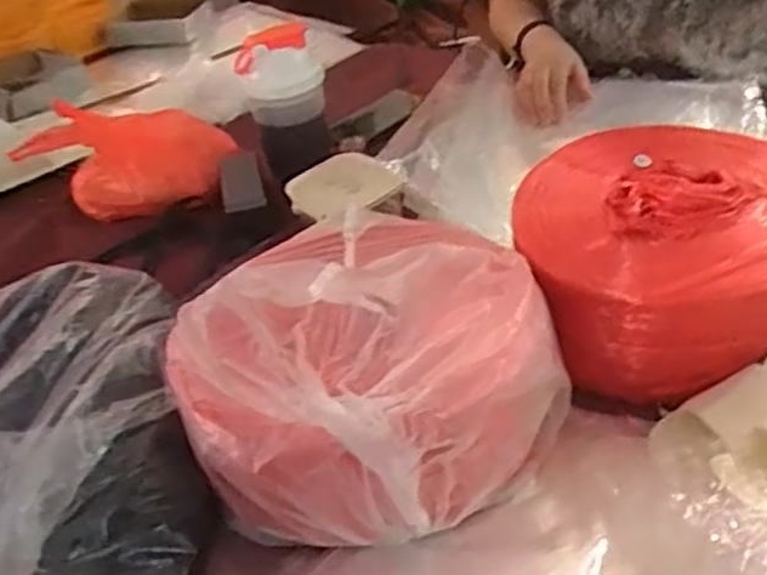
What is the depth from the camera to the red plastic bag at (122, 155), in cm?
102.7
